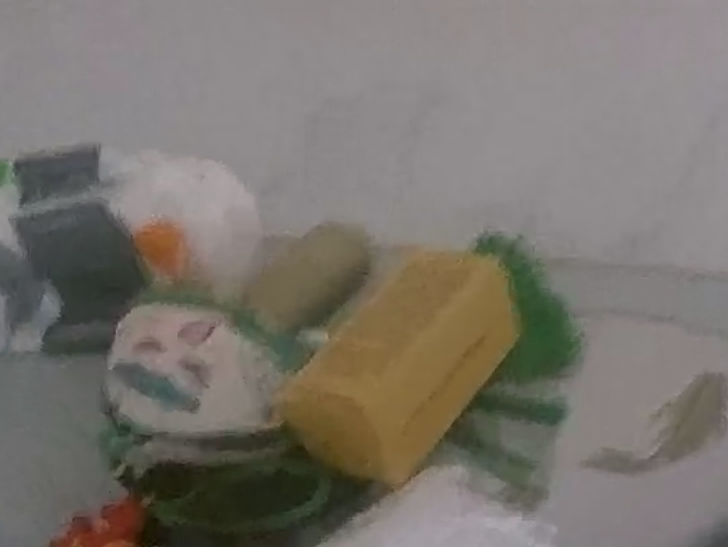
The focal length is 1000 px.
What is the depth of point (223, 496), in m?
0.280
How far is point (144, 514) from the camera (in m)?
0.276
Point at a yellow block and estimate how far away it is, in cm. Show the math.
Position in the image: (411, 358)
Edges: (321, 460), (498, 264)
Apparent span = √((498 − 321)² + (460 − 264)²) = 264 px
Physical span ≈ 7.8 cm
Depth = focal length × physical span ÷ apparent span = 1000 × 7.8 ÷ 264 = 29.5 cm
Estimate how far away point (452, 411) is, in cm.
28.4
